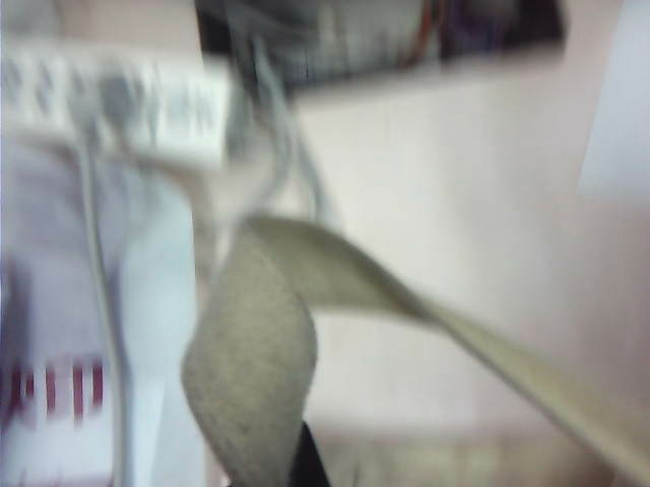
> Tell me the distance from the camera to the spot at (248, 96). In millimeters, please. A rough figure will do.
338
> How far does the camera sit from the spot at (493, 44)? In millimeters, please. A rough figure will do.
336
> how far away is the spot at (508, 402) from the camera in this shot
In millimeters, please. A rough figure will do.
289
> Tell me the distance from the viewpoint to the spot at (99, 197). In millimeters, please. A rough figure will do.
302
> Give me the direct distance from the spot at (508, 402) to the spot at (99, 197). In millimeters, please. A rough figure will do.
292
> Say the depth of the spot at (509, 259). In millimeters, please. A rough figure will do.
313
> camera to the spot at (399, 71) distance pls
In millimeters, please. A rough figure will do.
339
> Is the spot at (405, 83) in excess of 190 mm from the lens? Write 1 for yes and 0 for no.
1
